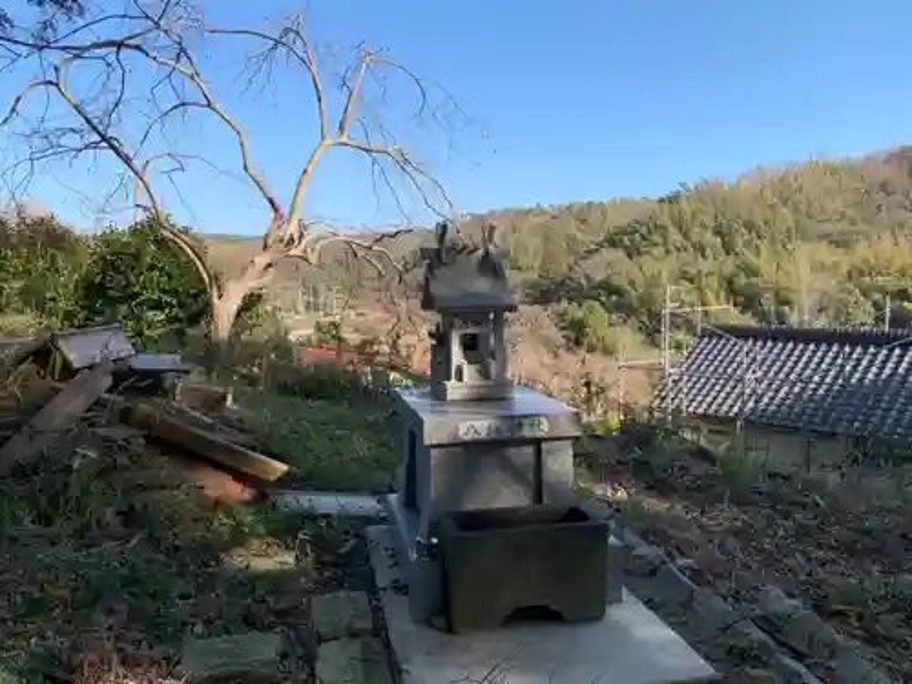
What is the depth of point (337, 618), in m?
2.92
